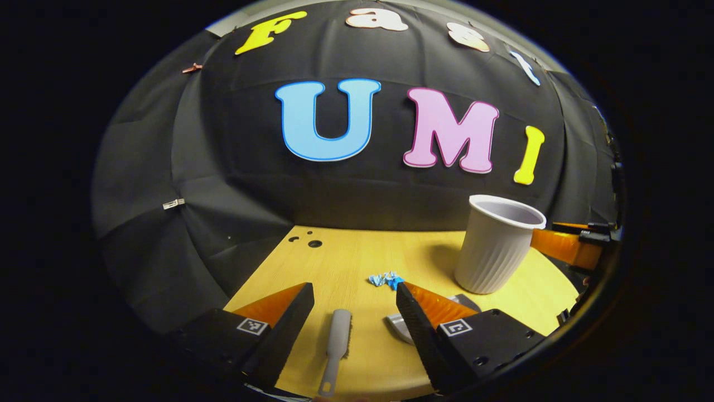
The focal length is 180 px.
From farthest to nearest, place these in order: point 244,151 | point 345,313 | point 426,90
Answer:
1. point 244,151
2. point 426,90
3. point 345,313

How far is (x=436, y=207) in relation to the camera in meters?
0.63

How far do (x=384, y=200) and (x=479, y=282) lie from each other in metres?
0.43

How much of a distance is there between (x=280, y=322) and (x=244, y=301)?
1.304 feet

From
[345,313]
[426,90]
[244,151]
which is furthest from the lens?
[244,151]

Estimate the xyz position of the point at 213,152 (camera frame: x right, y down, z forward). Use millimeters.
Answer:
(-575, -240, 522)

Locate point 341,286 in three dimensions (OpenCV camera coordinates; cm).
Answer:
(-3.8, 24.5, 42.3)

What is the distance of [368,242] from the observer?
2.073 ft

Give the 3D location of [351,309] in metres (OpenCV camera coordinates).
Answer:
(-0.012, 0.277, 0.349)

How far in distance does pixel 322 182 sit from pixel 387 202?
9.55 inches

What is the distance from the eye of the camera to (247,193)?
0.62m

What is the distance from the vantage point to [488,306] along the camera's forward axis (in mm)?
291

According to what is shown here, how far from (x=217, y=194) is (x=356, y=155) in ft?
1.91

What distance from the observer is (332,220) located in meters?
0.68

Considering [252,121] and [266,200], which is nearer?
[252,121]

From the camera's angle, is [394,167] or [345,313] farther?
[394,167]

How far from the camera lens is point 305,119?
491 mm

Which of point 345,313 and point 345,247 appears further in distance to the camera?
point 345,247

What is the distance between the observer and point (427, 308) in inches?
3.80

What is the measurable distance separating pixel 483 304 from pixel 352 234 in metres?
0.54

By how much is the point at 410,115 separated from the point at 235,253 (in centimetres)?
89.8

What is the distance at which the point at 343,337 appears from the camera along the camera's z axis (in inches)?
9.23

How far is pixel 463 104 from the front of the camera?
1.449ft
